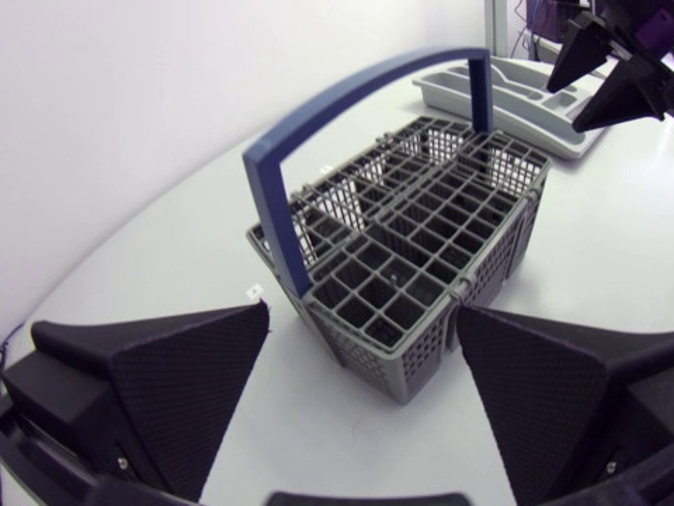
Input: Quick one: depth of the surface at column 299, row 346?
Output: 0.296 meters.
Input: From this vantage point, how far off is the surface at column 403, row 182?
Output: 0.238 meters.
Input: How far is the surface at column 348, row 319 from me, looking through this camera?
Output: 0.174 meters.
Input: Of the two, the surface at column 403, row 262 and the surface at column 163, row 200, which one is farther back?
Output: The surface at column 163, row 200.
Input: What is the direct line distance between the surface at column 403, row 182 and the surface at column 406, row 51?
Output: 0.857 meters.
